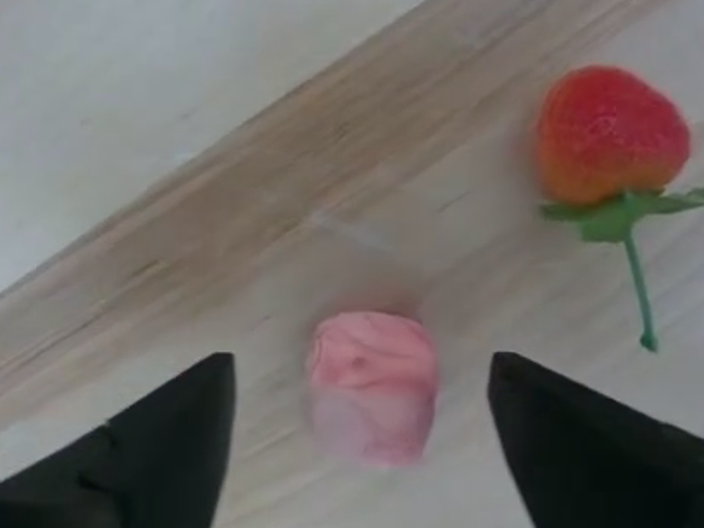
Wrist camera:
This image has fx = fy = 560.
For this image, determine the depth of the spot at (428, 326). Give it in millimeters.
120

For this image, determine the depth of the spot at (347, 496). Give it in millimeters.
134

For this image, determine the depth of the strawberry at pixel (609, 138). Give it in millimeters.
95

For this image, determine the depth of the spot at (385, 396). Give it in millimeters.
101

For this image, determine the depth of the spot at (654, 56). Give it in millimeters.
105

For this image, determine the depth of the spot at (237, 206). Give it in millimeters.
109

